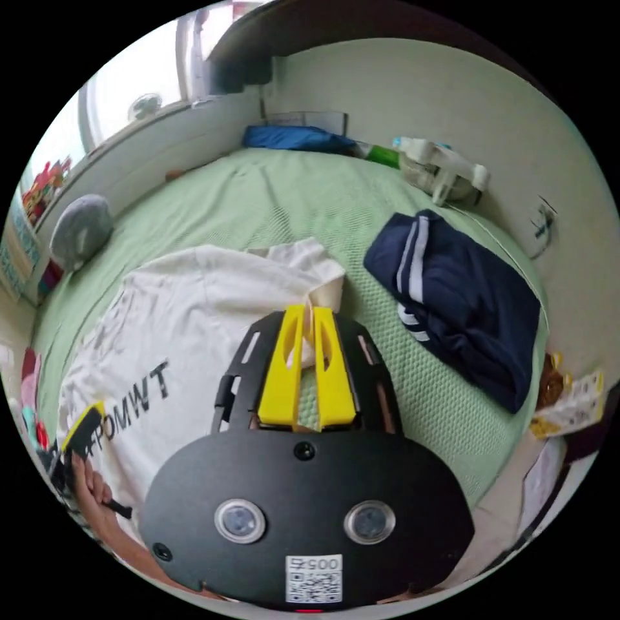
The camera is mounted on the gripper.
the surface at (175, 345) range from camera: 187 millimeters
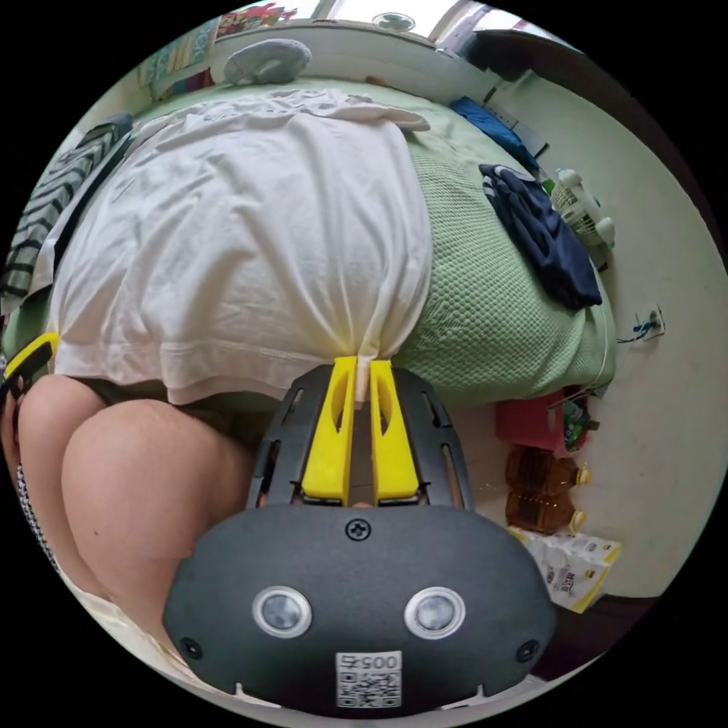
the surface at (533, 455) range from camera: 651 millimeters
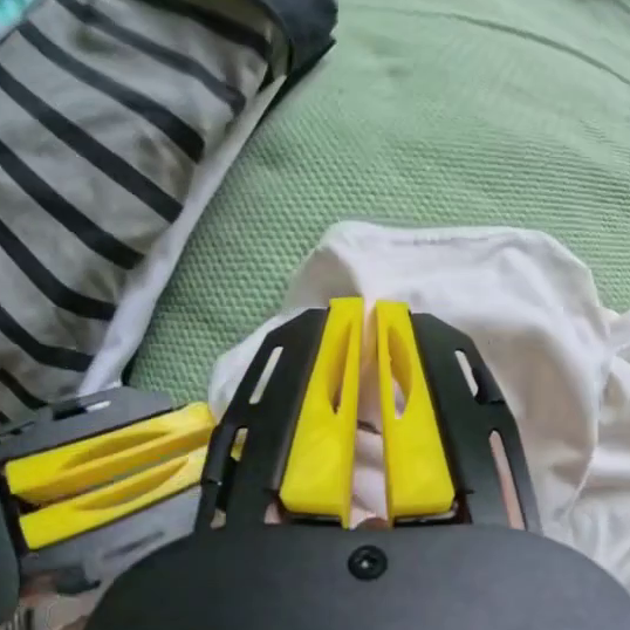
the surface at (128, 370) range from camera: 249 millimeters
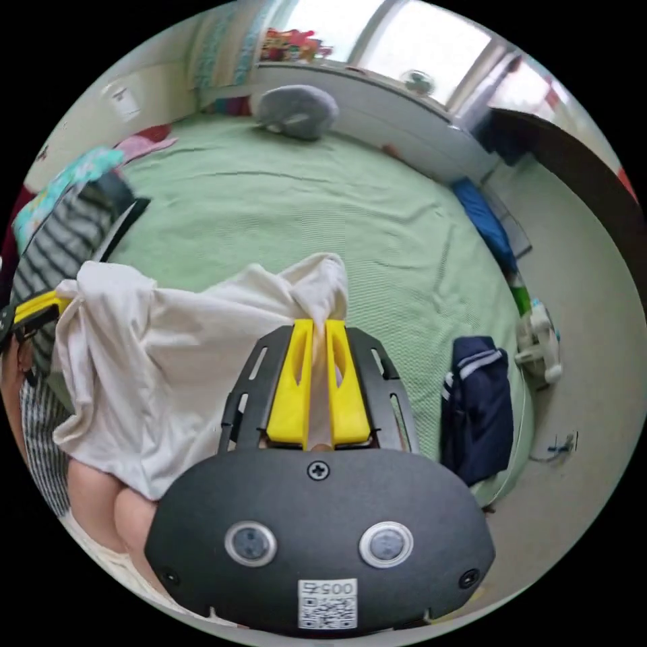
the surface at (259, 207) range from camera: 357 millimeters
